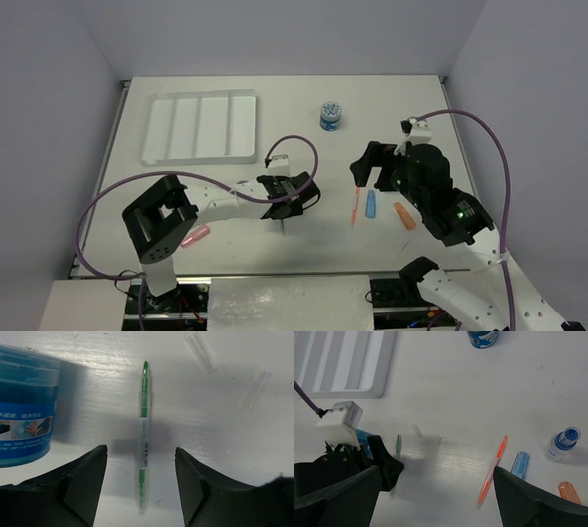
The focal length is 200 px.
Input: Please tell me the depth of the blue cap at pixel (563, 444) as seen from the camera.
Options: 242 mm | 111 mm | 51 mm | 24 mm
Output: 242 mm
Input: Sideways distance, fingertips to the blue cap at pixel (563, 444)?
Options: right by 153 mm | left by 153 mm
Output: right by 153 mm
